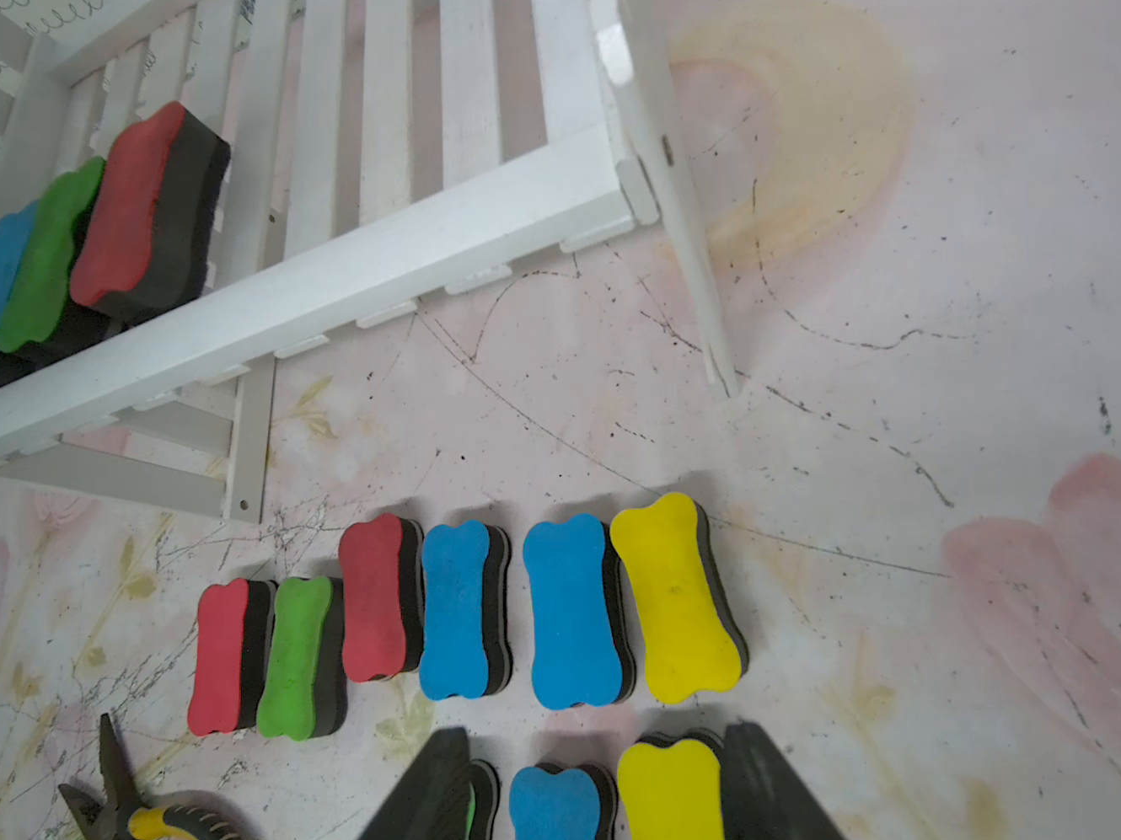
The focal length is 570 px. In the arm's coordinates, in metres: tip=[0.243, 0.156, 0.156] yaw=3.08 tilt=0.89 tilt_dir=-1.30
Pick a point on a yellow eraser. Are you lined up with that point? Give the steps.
Yellow eraser: pixel (661, 537)
Going straight down, the gripper lands at: (729, 705)
Error right in the picture ≈ -0.019 m
Error up in the picture ≈ 0.058 m
Picture right, in the arm's axes = (cos(yaw), sin(yaw)) = (cos(3.08), sin(3.08)) = (-0.998, 0.062)
Picture up, in the arm's axes = (-sin(yaw), cos(yaw)) = (-0.062, -0.998)
Move = error right · picture right + error up · picture up = -0.019 · (-0.998, 0.062) + 0.058 · (-0.062, -0.998) = (0.015, -0.059) m
Goal = tip + move = (0.243, 0.156) + (0.015, -0.059) = (0.258, 0.097) m
Length of the move = √(0.015² + (-0.059)²) = 0.061 m
Lined up (within 0.02 m)? 0.061 ≥ 0.02, so no
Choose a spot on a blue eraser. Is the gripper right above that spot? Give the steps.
Blue eraser: pixel (582, 670)
Going straight down, the gripper lands at: (729, 705)
Error right in the picture ≈ -0.053 m
Error up in the picture ≈ 0.012 m
Picture right, in the arm's axes = (cos(yaw), sin(yaw)) = (cos(3.08), sin(3.08)) = (-0.998, 0.062)
Picture up, in the arm's axes = (-sin(yaw), cos(yaw)) = (-0.062, -0.998)
Move = error right · picture right + error up · picture up = -0.053 · (-0.998, 0.062) + 0.012 · (-0.062, -0.998) = (0.052, -0.015) m
Goal = tip + move = (0.243, 0.156) + (0.052, -0.015) = (0.295, 0.141) m
Length of the move = √(0.052² + (-0.015)²) = 0.054 m
Lined up (within 0.02 m)? 0.054 ≥ 0.02, so no
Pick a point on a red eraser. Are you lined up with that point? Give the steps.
Red eraser: pixel (380, 543)
Going straight down, the gripper lands at: (729, 705)
Error right in the picture ≈ -0.161 m
Error up in the picture ≈ 0.064 m
Picture right, in the arm's axes = (cos(yaw), sin(yaw)) = (cos(3.08), sin(3.08)) = (-0.998, 0.062)
Picture up, in the arm's axes = (-sin(yaw), cos(yaw)) = (-0.062, -0.998)
Move = error right · picture right + error up · picture up = -0.161 · (-0.998, 0.062) + 0.064 · (-0.062, -0.998) = (0.157, -0.074) m
Goal = tip + move = (0.243, 0.156) + (0.157, -0.074) = (0.400, 0.082) m
Length of the move = √(0.157² + (-0.074)²) = 0.174 m
Lined up (within 0.02 m)? 0.174 ≥ 0.02, so no
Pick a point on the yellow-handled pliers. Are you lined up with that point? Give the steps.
Yellow-handled pliers: pixel (116, 821)
Going straight down, the gripper lands at: (729, 705)
Error right in the picture ≈ -0.324 m
Error up in the picture ≈ -0.062 m
Picture right, in the arm's axes = (cos(yaw), sin(yaw)) = (cos(3.08), sin(3.08)) = (-0.998, 0.062)
Picture up, in the arm's axes = (-sin(yaw), cos(yaw)) = (-0.062, -0.998)
Move = error right · picture right + error up · picture up = -0.324 · (-0.998, 0.062) + (-0.062) · (-0.062, -0.998) = (0.327, 0.042) m
Goal = tip + move = (0.243, 0.156) + (0.327, 0.042) = (0.570, 0.198) m
Length of the move = √(0.327² + 0.042²) = 0.330 m
Lined up (within 0.02 m)? 0.330 ≥ 0.02, so no
